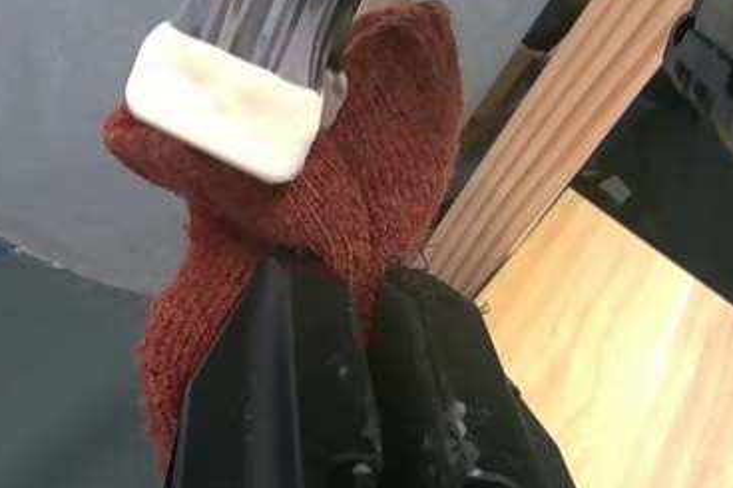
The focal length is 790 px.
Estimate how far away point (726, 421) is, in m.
0.389
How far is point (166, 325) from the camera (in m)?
0.093
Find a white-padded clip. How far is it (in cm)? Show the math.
Pixel: (230, 108)
Edge pixels: (135, 64), (312, 146)
Size in pixels = √((312 - 135)² + (146 - 64)²) = 195 px
Actual size ≈ 2.0 cm
Distance = focal length × actual size / size in pixels = 790 × 2.0 / 195 = 8.1 cm
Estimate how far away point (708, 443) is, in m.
0.372
